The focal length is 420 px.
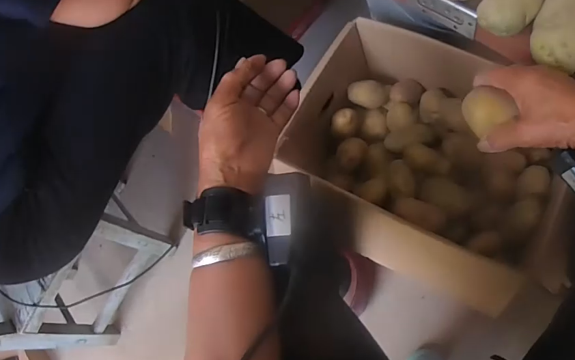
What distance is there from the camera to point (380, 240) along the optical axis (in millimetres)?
589

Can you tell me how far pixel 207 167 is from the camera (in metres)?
0.335

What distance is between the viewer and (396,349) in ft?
2.412

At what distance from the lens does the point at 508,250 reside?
1.882 ft

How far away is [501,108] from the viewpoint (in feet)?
1.041

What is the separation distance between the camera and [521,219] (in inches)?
20.88

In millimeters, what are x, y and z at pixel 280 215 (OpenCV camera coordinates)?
(-5, 27, 316)

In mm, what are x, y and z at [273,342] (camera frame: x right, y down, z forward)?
(-14, 120, 301)

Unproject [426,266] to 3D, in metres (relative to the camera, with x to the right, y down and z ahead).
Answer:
(0.209, 0.130, 0.601)

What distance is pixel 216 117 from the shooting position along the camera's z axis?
1.108 feet

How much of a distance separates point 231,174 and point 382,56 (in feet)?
1.543

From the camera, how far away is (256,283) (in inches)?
12.04

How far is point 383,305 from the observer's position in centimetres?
74.9
